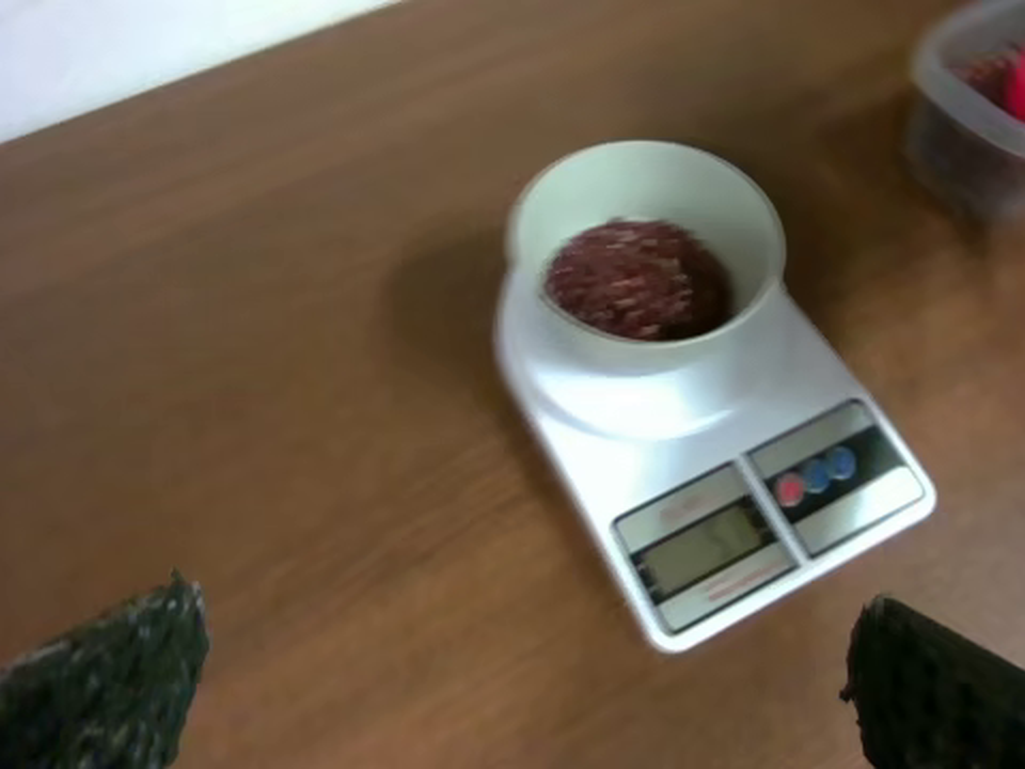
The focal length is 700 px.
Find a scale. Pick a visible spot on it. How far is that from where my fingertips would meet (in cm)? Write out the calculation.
Where the fingertips would meet: at (532, 631), depth ≈ 9.5 cm
Scale: at (739, 471), depth ≈ 32.4 cm
Forward = object depth - fingertip depth = 32.4 - 9.5 = 22.9 cm
Right of the fingertips ≈ 9.5 cm
Down from the fingertips ≈ 0.6 cm
Distance = √(forward² + right² + down²) = √(22.9² + 9.5² + 0.6²) = 24.8 cm
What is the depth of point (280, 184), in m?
0.457
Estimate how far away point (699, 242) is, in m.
0.353
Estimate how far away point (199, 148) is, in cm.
47.6
